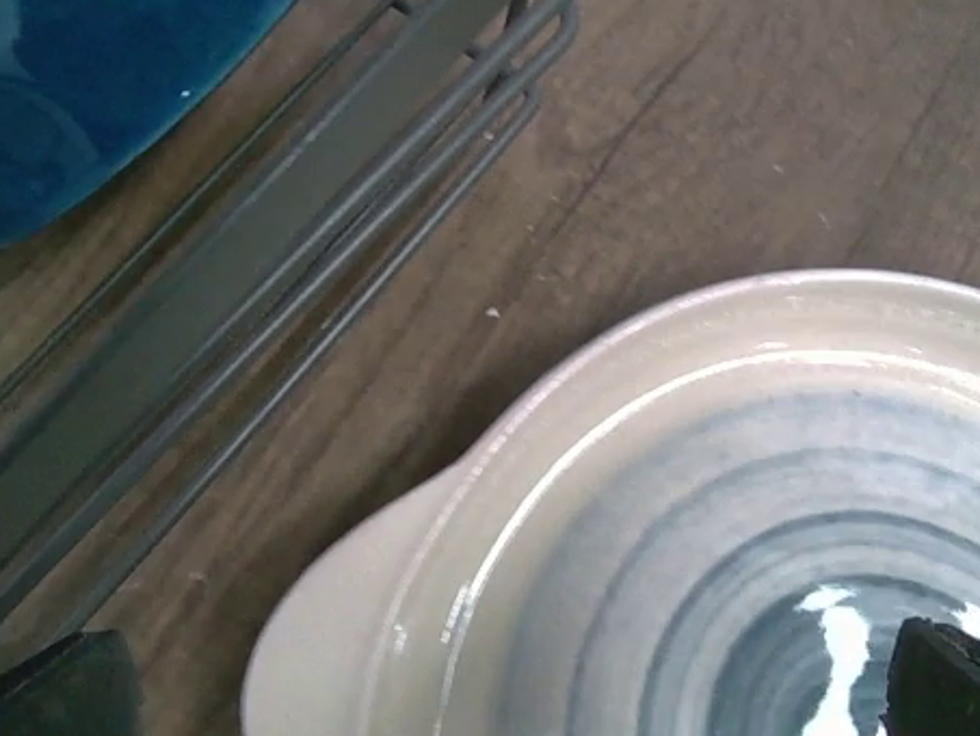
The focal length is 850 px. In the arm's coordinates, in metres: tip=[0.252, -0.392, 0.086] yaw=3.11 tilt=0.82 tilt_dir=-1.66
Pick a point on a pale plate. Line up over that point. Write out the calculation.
Pale plate: at (600, 656)
Where the gripper would land: (492, 691)
Error right in the picture ≈ 0.020 m
Error up in the picture ≈ 0.006 m
Picture right, in the arm's axes = (cos(yaw), sin(yaw)) = (cos(3.11), sin(3.11)) = (-1.000, 0.032)
Picture up, in the arm's axes = (-sin(yaw), cos(yaw)) = (-0.032, -1.000)
Move = error right × picture right + error up × picture up = 0.020 × (-1.000, 0.032) + 0.006 × (-0.032, -1.000) = (-0.020, -0.005) m
Goal = tip + move = (0.252, -0.392) + (-0.020, -0.005) = (0.232, -0.397) m
Length of the move = √((-0.020)² + (-0.005)²) = 0.021 m
Already lined up (within 0.02 m)? 0.021 ≥ 0.02, so no
